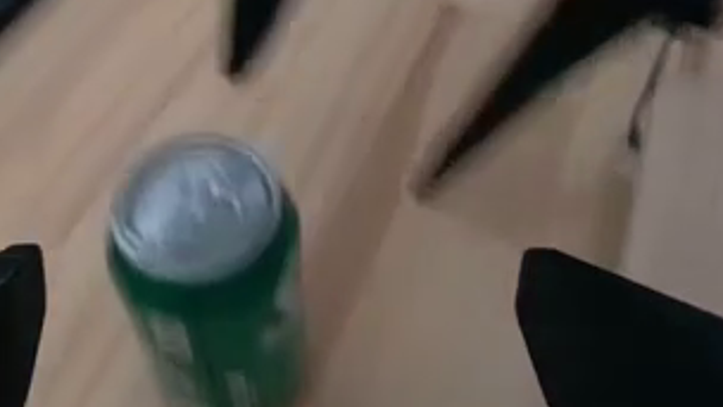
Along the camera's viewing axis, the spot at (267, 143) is 16.3 inches out.
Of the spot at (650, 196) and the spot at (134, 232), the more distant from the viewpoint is the spot at (650, 196).
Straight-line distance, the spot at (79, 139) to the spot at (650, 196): 11.2 inches.
